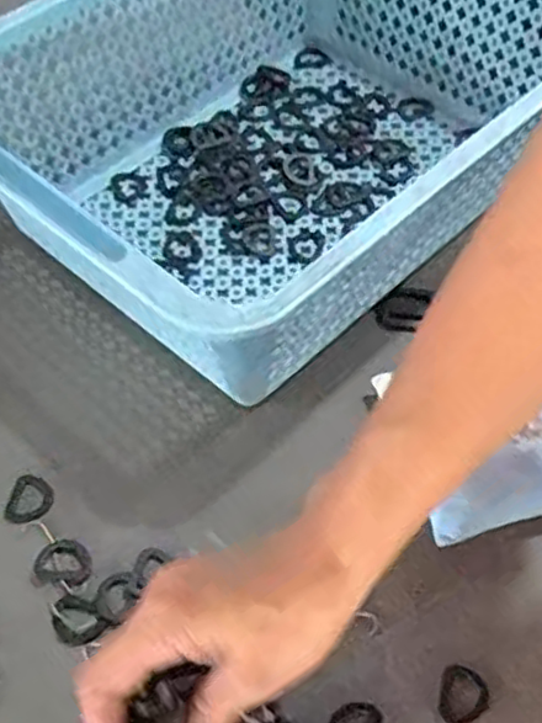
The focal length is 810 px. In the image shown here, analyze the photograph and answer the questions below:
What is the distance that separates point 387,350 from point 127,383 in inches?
6.55

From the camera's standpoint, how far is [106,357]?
529mm

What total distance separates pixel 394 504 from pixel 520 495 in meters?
0.166

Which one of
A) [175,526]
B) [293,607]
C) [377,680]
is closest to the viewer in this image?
[293,607]

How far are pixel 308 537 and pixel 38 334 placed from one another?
0.296 meters

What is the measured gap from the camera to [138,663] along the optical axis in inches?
11.56

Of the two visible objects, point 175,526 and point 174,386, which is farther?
point 174,386

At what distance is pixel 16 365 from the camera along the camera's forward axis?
0.520 m

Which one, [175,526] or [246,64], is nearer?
[175,526]

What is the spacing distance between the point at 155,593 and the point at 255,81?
1.668 feet

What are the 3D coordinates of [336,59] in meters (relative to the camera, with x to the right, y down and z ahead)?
(0.058, -0.252, 0.723)

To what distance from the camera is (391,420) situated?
1.010 feet

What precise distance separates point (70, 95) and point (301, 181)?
17.0cm

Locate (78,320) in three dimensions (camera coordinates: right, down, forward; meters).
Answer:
(-0.125, -0.024, 0.545)

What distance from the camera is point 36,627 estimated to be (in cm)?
41.8

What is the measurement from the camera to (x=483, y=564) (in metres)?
0.427

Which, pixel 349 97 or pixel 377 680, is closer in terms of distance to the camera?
pixel 377 680

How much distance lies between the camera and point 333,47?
0.727m

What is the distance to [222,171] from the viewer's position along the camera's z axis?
63.3 cm

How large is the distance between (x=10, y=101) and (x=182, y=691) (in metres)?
0.414

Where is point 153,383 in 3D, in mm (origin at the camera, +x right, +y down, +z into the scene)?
(-73, 16, 516)

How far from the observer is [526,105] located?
1.586ft

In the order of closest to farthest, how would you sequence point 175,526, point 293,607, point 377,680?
1. point 293,607
2. point 377,680
3. point 175,526
